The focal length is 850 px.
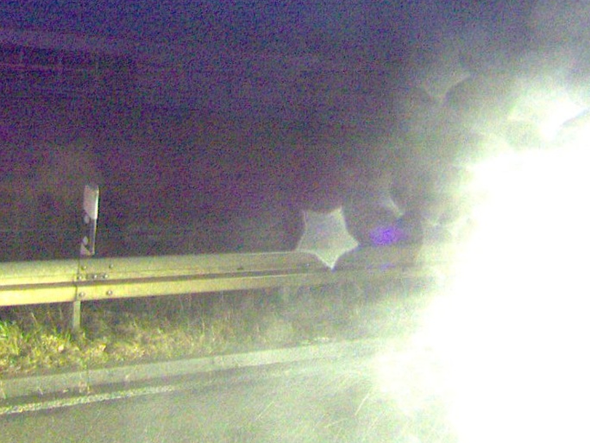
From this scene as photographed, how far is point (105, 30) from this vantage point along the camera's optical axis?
2529cm

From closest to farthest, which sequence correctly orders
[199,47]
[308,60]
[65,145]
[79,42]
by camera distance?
[65,145] → [79,42] → [199,47] → [308,60]

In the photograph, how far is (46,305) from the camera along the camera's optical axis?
666 cm

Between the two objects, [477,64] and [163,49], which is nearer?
[163,49]

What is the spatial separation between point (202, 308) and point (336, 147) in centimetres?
1468

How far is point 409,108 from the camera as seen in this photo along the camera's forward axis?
3229cm

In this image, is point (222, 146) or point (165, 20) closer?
point (222, 146)

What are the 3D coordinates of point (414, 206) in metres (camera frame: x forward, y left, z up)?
(25.93, -3.47, 0.44)

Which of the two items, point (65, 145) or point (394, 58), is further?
point (394, 58)

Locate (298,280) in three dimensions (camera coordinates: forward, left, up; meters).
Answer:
(7.76, -0.02, -0.51)

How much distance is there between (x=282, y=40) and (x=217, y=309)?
2254cm

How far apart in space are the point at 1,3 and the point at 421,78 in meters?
16.1

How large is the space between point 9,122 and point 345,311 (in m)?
11.2

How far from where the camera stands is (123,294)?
7000mm

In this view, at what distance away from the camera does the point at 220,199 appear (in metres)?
28.0

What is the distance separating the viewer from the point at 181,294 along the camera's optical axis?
709cm

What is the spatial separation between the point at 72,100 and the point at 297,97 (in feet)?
43.1

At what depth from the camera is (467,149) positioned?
24.1 metres

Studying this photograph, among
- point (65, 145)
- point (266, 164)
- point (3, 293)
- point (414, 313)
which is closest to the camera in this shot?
point (3, 293)

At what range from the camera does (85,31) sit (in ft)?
81.8

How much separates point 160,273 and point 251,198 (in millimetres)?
22165

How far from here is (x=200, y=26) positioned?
26.9 m

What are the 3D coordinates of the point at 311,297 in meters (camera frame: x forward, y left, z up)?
(7.92, -0.14, -0.66)
